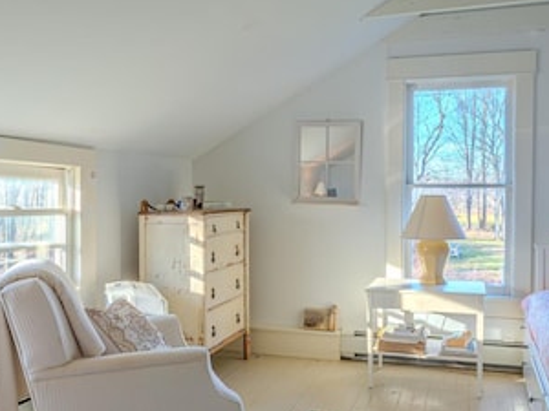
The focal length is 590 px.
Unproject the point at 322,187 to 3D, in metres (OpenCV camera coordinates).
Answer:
(0.37, -0.14, 4.61)

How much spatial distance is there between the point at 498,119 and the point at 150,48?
8.80 ft

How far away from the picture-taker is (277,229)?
4.75m

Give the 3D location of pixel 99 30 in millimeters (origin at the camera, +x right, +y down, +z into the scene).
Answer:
(-723, -723, 2434)

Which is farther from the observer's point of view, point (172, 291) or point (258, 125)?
point (258, 125)

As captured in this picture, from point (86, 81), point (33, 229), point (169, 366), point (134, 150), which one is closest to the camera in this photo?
point (169, 366)

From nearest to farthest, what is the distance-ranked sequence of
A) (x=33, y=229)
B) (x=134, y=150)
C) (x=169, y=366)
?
1. (x=169, y=366)
2. (x=33, y=229)
3. (x=134, y=150)

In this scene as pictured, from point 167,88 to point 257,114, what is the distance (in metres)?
1.40

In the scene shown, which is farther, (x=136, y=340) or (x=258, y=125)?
(x=258, y=125)

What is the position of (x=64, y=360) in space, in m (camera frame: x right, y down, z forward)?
(-0.77, 0.57, 2.12)

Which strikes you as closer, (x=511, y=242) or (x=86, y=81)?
(x=86, y=81)

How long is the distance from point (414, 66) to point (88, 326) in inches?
124

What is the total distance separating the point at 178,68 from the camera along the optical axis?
3144 millimetres

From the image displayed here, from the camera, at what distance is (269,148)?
187 inches

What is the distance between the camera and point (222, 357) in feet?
15.1

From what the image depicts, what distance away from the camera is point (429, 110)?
4478 millimetres

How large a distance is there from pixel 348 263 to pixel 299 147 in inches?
39.0

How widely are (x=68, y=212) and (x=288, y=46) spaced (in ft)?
5.50

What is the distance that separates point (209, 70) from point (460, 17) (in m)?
1.98

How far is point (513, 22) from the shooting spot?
13.7 feet

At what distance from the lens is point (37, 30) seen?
2232mm

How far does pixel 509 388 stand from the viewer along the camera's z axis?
3.88m

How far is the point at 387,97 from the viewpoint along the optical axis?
4.46 m
